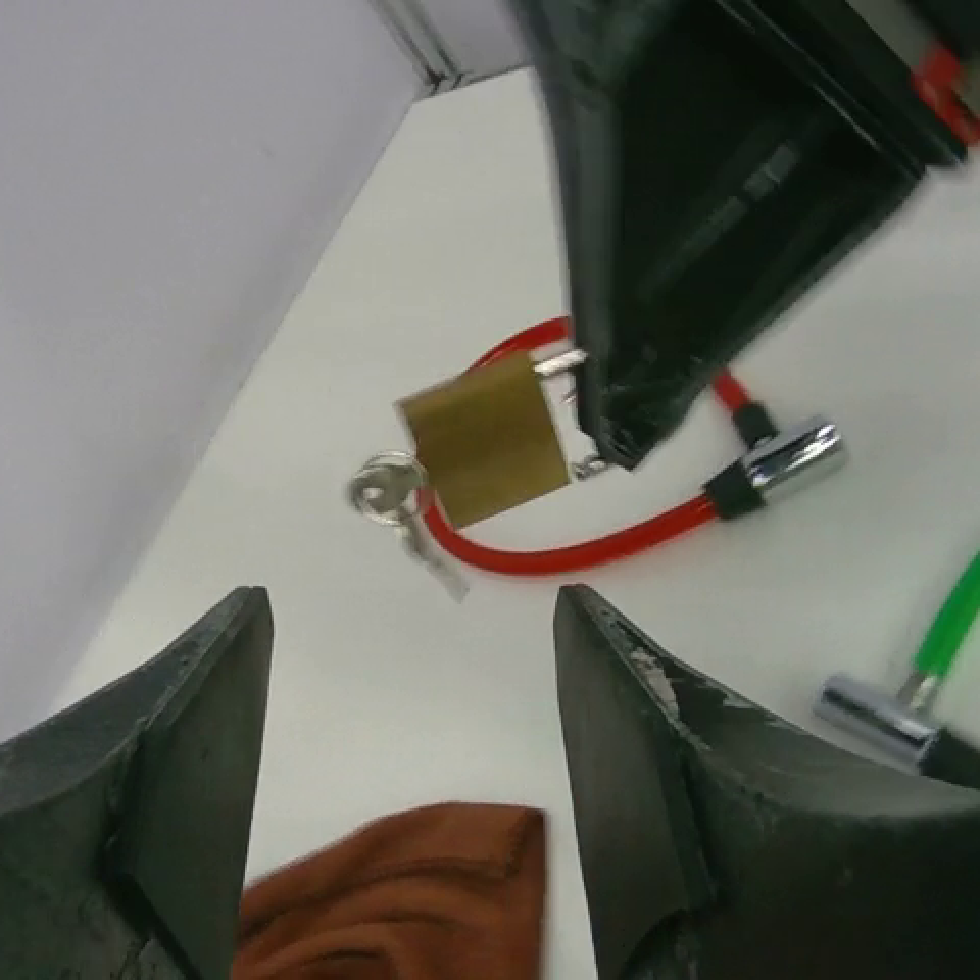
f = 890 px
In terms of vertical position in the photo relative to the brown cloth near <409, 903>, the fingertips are further up.
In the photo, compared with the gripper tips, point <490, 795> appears lower.
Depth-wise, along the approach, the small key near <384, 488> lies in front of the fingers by 4 cm.
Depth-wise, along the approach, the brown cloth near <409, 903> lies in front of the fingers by 2 cm.
